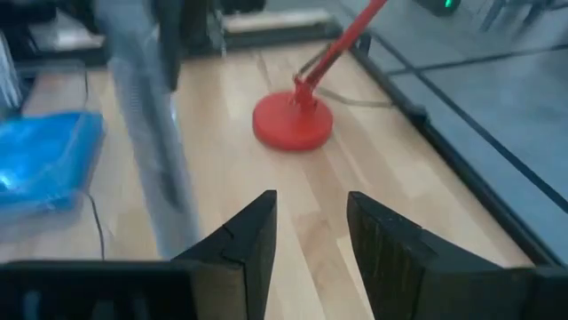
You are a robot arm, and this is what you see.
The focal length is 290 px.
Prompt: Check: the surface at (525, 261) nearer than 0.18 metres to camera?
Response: No.

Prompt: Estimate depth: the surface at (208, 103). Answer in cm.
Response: Roughly 56.9 centimetres.

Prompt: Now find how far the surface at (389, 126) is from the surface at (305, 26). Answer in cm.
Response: Roughly 43.5 centimetres.

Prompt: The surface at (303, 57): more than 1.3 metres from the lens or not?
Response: No.

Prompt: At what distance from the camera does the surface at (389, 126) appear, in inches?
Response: Roughly 21.6 inches.

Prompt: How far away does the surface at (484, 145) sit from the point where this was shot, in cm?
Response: Roughly 204.8 centimetres.

